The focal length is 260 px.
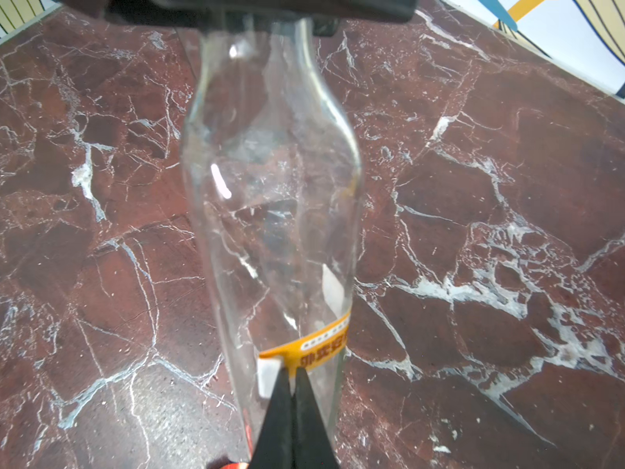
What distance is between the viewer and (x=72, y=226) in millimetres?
235

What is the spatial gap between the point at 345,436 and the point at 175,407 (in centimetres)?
13.5

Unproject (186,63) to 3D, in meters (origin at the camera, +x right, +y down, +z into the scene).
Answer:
(-0.151, -0.190, 0.300)

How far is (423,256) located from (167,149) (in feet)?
0.903

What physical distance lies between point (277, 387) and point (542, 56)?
45.5 centimetres

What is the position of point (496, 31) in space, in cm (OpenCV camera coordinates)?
(23.0, -23.9, 35.1)

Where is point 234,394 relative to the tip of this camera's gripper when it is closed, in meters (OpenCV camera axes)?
(-0.054, 0.067, 0.107)

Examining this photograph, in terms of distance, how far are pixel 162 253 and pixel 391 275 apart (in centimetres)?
21.2

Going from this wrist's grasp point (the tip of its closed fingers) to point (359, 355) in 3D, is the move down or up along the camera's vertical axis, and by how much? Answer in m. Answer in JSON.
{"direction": "down", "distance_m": 0.043}

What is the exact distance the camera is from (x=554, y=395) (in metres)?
0.229

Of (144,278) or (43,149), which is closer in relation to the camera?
(144,278)

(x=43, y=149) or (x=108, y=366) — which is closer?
(x=108, y=366)

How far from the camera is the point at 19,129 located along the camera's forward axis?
10.22 inches

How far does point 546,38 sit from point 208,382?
530 millimetres

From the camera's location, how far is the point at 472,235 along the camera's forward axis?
0.862 ft

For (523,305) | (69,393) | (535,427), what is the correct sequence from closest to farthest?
1. (69,393)
2. (535,427)
3. (523,305)

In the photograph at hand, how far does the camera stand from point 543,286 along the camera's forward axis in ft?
0.833

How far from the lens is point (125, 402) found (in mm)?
199

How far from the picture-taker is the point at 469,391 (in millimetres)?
224

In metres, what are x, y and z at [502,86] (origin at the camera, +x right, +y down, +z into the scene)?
(0.215, -0.158, 0.320)

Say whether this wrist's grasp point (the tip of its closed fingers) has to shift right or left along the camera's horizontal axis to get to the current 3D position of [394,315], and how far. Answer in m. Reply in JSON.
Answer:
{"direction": "right", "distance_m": 0.078}

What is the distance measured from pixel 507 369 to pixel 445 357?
0.163 feet

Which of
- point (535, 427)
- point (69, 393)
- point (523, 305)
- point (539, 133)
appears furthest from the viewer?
point (539, 133)

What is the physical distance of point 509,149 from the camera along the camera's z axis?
11.60 inches

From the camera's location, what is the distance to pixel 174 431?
197mm

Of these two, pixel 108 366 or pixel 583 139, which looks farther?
pixel 583 139

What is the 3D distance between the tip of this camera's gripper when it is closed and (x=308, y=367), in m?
0.009
